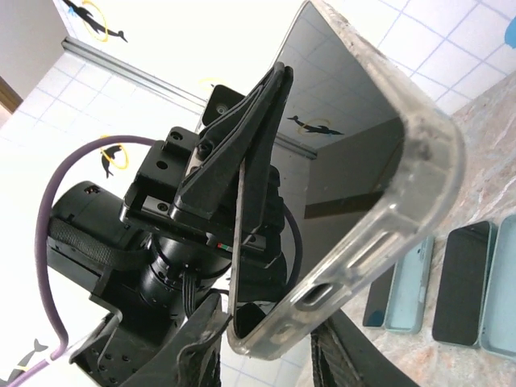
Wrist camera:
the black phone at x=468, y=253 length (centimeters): 14.5
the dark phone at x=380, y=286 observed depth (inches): 21.2
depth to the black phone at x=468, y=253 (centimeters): 37.7
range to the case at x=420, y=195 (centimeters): 4.7
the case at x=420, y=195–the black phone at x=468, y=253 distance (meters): 0.407
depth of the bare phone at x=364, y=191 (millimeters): 55
